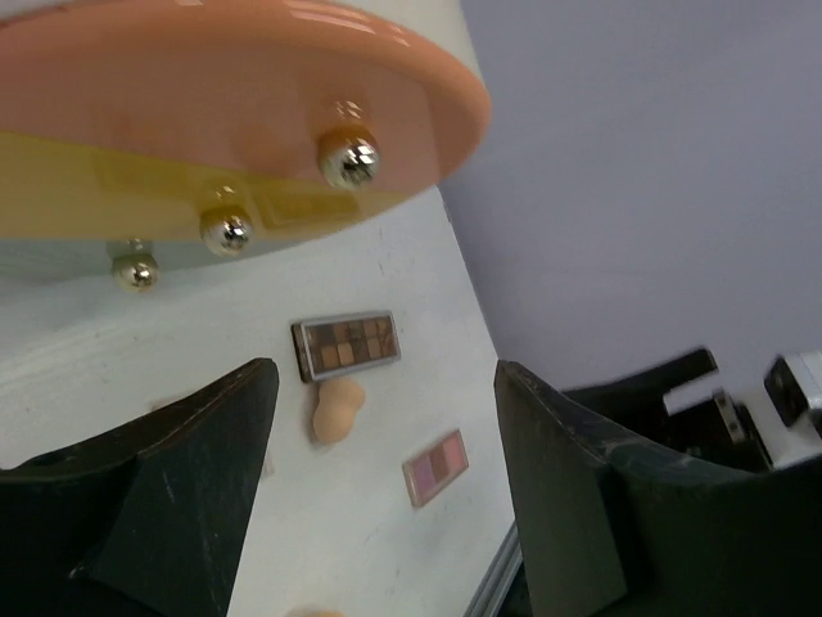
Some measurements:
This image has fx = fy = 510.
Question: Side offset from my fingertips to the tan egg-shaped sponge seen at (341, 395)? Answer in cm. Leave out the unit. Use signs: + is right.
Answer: -4.5

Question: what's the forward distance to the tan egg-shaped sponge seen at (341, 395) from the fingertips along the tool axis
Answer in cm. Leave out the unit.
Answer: 12.6

